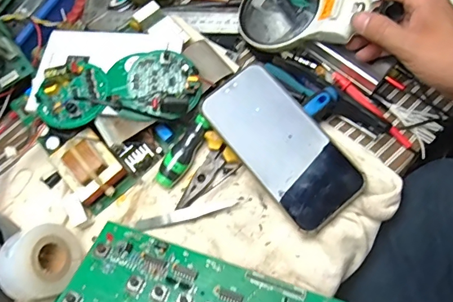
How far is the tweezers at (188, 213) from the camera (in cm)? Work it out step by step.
Opposite edges: (133, 226), (241, 201)
Real size across the view ~ 10.5 cm
Size in pixels = sqrt((241 - 133)**2 + (226 - 201)**2) = 111 px
Focal length ~ 440 px
Distance from the camera = focal length * real size / size in pixels = 440 * 10.5 / 111 = 41.6 cm
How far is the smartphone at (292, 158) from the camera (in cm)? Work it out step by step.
Opposite edges: (226, 81), (339, 211)
Real size across the view ~ 16.3 cm
Size in pixels = sqrt((339 - 226)**2 + (211 - 81)**2) = 172 px
Distance from the camera = focal length * real size / size in pixels = 440 * 16.3 / 172 = 41.7 cm
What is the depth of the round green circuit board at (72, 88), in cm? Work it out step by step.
Opposite edges: (35, 94), (109, 94)
Real size across the view ~ 7.1 cm
Size in pixels = 109 - 35 = 74 px
Distance from the camera = focal length * real size / size in pixels = 440 * 7.1 / 74 = 42.2 cm
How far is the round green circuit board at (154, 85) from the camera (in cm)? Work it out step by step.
Opposite edges: (108, 83), (202, 83)
Real size across the view ~ 9.3 cm
Size in pixels = 202 - 108 = 94 px
Distance from the camera = focal length * real size / size in pixels = 440 * 9.3 / 94 = 43.5 cm
